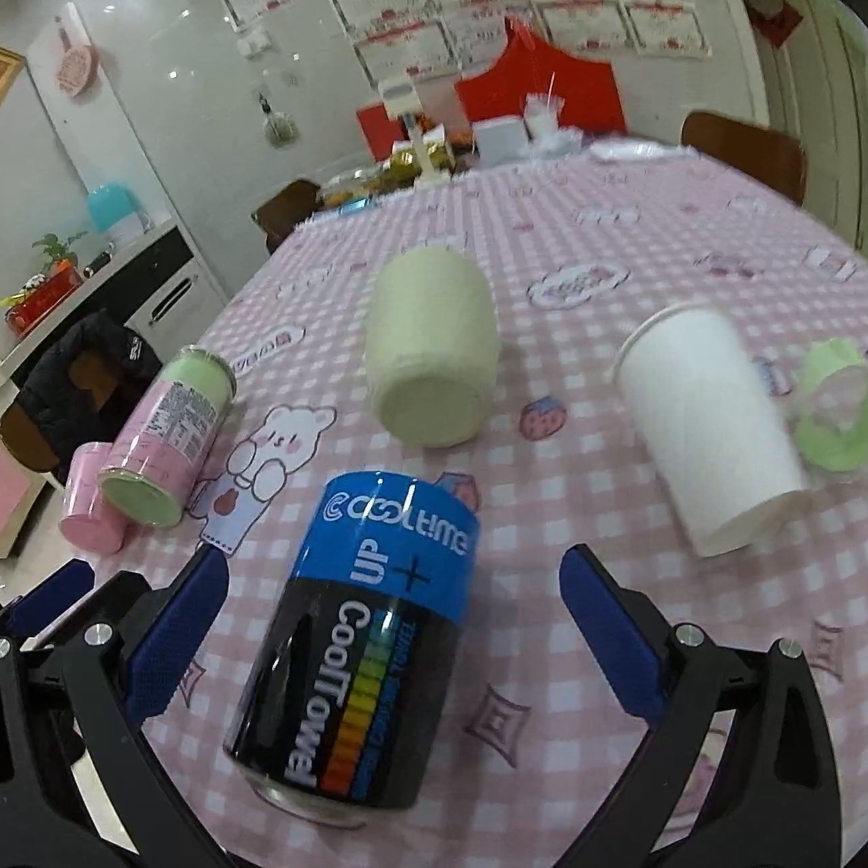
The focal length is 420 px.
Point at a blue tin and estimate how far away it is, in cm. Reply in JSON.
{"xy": [395, 535], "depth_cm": 12.4}
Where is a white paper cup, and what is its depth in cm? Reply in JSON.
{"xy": [705, 417], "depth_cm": 11.8}
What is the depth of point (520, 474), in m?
0.199
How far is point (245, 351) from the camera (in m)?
0.412
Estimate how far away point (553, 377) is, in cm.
23.6
